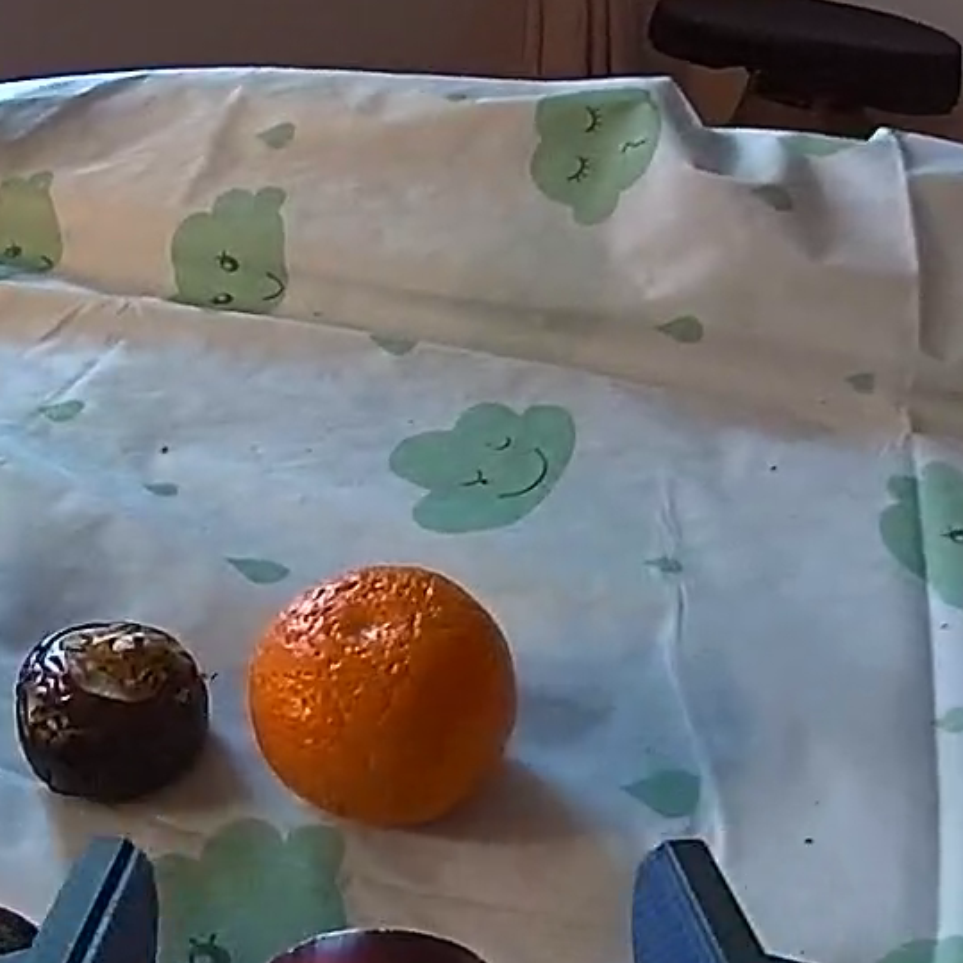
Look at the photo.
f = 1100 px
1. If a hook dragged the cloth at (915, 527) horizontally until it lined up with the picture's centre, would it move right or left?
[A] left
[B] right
[A] left
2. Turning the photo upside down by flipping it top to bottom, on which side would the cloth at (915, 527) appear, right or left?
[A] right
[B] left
[A] right
